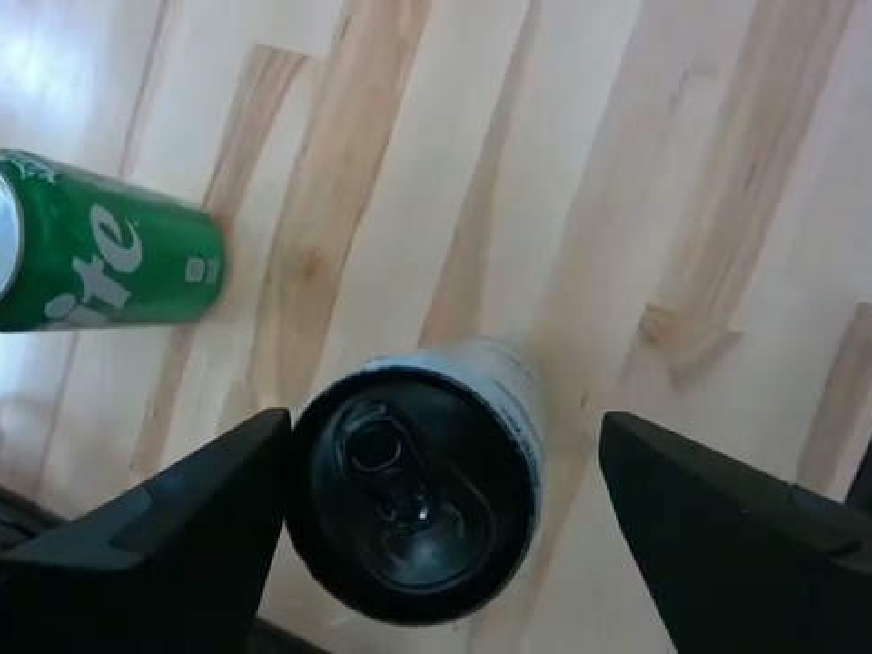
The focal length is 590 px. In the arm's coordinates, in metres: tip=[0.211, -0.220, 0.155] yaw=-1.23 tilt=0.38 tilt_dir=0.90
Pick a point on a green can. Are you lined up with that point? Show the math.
Green can: pixel (46, 246)
Spot straight below the gripper: (453, 427)
Error right in the image: about -0.140 m
Error up in the image: about 0.046 m
Image right, in the arm's axes = (cos(yaw), sin(yaw)) = (cos(-1.23), sin(-1.23)) = (0.334, -0.942)
Image up, in the arm's axes = (-sin(yaw), cos(yaw)) = (0.942, 0.334)
Move = error right * image right + error up * image up = -0.140 * (0.334, -0.942) + 0.046 * (0.942, 0.334) = (-0.003, 0.147) m
New position = tip + move = (0.211, -0.220) + (-0.003, 0.147) = (0.208, -0.073) m
Length of the move = sqrt((-0.003)^2 + 0.147^2) = 0.147 m
Lined up (within 0.02 m)? 0.147 >= 0.02, so no
